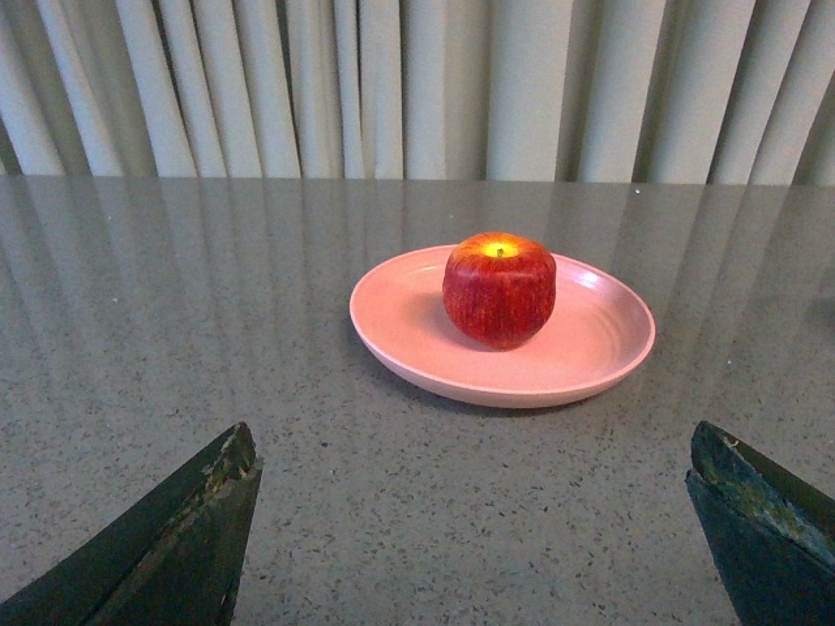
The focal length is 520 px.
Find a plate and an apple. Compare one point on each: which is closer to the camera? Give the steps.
Plate: pixel (598, 335), depth ≈ 34.8 cm
Apple: pixel (500, 274), depth ≈ 30.2 cm
Comparison: 30.2 < 34.8
Closer: apple
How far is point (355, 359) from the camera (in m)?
0.329
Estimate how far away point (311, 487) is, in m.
0.238
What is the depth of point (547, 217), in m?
0.591
